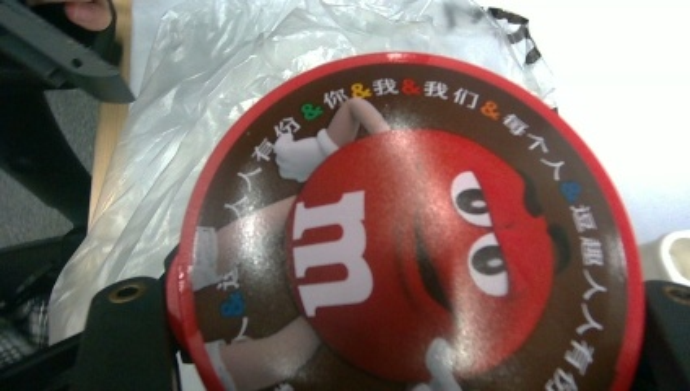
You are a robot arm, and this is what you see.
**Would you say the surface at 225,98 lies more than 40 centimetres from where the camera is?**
no

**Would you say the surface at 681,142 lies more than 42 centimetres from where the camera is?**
no

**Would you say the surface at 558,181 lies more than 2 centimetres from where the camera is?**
yes

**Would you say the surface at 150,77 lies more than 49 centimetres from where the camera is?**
no

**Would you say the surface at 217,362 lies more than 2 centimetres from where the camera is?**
yes

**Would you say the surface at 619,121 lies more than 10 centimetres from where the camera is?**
yes

